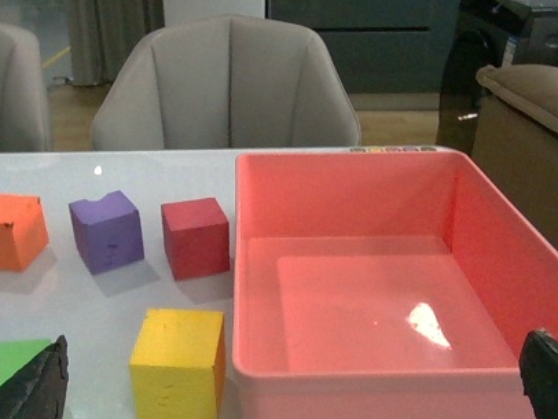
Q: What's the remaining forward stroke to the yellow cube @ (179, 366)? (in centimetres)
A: 20.3 cm forward.
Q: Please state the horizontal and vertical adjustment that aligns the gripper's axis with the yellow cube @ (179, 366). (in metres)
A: Shift 0.042 m to the left and 0.202 m down.
